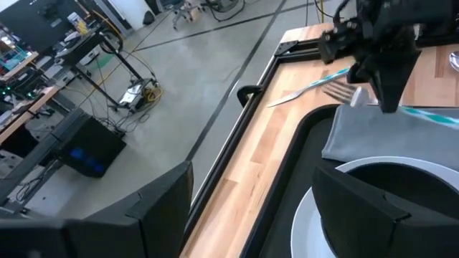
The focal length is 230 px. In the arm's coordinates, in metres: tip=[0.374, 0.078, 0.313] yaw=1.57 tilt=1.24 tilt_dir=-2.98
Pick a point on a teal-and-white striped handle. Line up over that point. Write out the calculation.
Teal-and-white striped handle: at (434, 117)
Going straight down, the gripper lands: below the image
Offset right in the image ≈ 0.230 m
Offset up in the image ≈ 0.227 m
Image right, in the arm's axes = (cos(yaw), sin(yaw)) = (cos(1.57), sin(1.57)) = (0.001, 1.000)
Image up, in the arm's axes = (-sin(yaw), cos(yaw)) = (-1.000, 0.001)
Move = offset right · image right + offset up · image up = 0.230 · (0.001, 1.000) + 0.227 · (-1.000, 0.001) = (-0.227, 0.230) m
Target = tip + move = (0.374, 0.078) + (-0.227, 0.230) = (0.147, 0.308) m
Length of the move = √((-0.227)² + 0.230²) = 0.323 m
Lined up to begin with (within 0.02 m)? 0.323 ≥ 0.02, so no
